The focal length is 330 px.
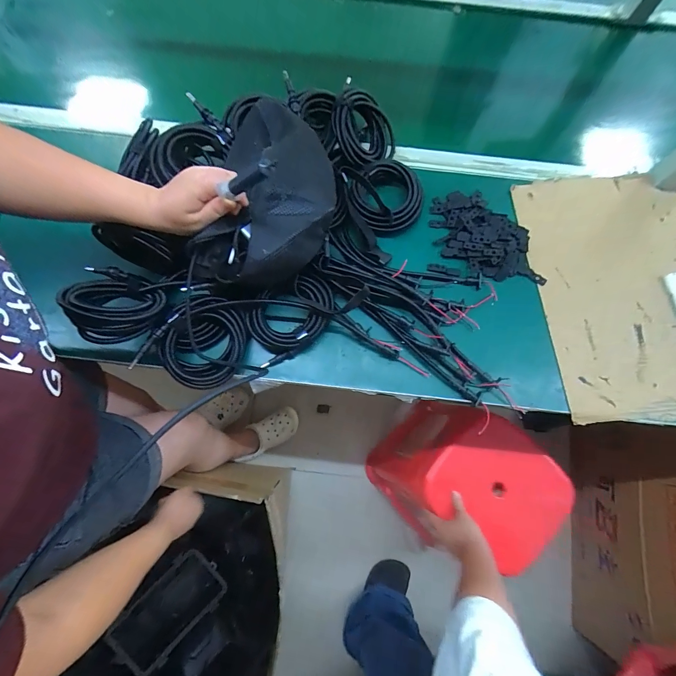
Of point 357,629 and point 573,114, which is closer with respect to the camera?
point 573,114

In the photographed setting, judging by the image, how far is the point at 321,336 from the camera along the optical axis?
50.0 cm

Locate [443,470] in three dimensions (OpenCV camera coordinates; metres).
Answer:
(0.232, 0.291, 0.728)

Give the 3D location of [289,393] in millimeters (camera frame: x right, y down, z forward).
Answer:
(-173, 197, 1171)

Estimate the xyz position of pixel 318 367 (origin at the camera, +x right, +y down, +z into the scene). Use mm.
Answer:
(-29, 43, 488)

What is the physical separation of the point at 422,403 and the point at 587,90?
900 millimetres

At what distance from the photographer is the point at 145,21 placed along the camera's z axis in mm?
845

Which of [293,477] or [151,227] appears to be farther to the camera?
[293,477]

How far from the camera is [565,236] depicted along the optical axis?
54.7cm

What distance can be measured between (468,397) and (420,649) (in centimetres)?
70.7

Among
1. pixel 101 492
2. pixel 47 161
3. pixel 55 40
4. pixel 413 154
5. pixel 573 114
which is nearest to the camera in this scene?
pixel 47 161

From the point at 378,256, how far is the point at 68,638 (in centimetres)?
55.5

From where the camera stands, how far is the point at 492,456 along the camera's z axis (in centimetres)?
70.8

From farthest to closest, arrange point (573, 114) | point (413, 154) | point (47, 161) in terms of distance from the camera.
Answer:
point (573, 114)
point (413, 154)
point (47, 161)

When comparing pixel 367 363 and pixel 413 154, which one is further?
pixel 413 154

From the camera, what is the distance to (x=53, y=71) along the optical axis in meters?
0.96

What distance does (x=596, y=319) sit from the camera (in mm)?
507

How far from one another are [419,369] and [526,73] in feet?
2.28

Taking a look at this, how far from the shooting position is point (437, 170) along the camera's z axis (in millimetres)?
587

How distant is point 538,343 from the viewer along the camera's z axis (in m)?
0.53

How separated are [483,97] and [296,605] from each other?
1.45 metres

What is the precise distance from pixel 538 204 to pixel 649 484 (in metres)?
0.76

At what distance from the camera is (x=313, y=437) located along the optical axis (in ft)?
3.77
